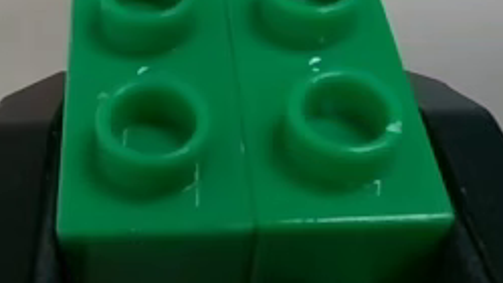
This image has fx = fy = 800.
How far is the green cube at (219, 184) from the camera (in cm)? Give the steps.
Physical span ≈ 3.4 cm
Edge pixels: (56, 188), (442, 180)
Apparent span = √((442 - 56)² + (188 - 180)²) = 386 px
Distance = focal length × physical span / apparent span = 800 × 3.4 / 386 = 7.0 cm
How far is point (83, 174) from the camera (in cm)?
7.1
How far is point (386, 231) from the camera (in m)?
0.067
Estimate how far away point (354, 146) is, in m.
0.067
